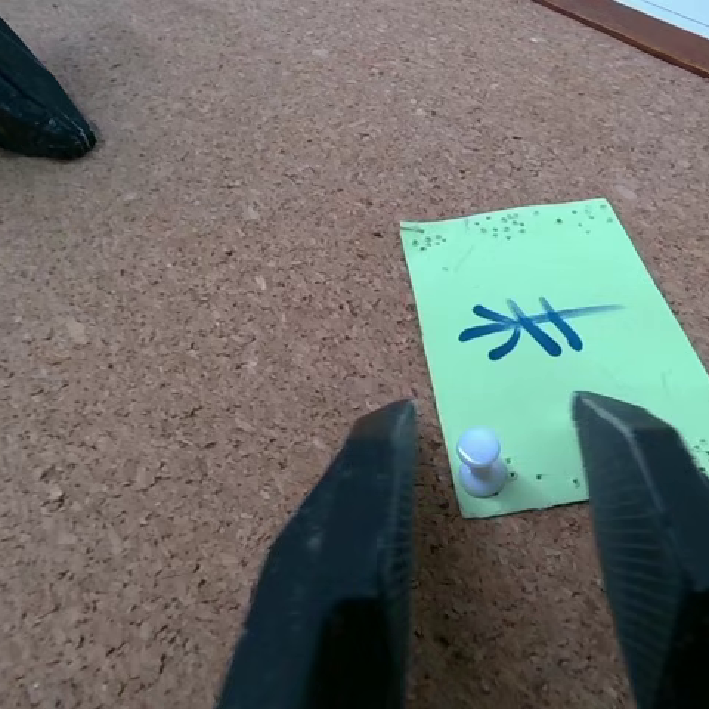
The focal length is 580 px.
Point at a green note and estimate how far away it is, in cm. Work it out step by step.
Location: (554, 302)
Opposite edges: (434, 386), (684, 335)
Span in pixels = √((684 - 434)² + (386 - 335)²) = 255 px
Physical span ≈ 5.3 cm
Depth = focal length × physical span / span in pixels = 580 × 5.3 / 255 = 12.1 cm
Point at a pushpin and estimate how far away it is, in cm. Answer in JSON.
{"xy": [479, 443], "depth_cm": 9.2}
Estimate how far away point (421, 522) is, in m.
0.098
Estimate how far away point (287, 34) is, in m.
0.206
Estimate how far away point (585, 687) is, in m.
0.083
